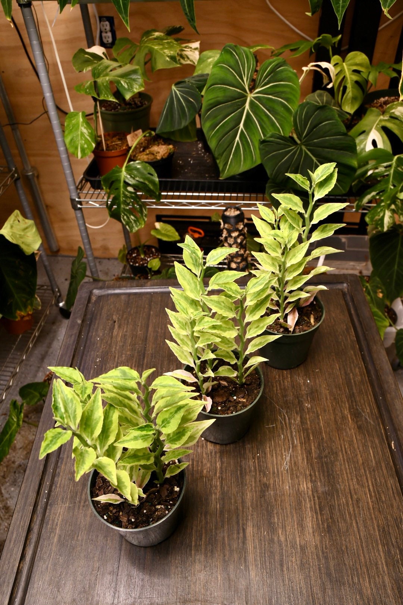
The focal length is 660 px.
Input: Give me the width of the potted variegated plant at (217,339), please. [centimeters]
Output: The potted variegated plant at (217,339) has a width of 15 centimeters.
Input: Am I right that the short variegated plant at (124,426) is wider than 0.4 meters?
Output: nope
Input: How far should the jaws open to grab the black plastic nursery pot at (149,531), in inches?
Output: To grasp the black plastic nursery pot at (149,531), the gripper must open about 4 inches.
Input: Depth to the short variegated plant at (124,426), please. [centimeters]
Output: The distance from the camera to the short variegated plant at (124,426) is 84 centimeters.
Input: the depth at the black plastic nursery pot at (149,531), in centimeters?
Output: The range from the camera to the black plastic nursery pot at (149,531) is 83 centimeters.
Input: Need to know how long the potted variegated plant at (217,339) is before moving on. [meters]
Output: At its longest, the potted variegated plant at (217,339) measures roughly 0.29 meters.
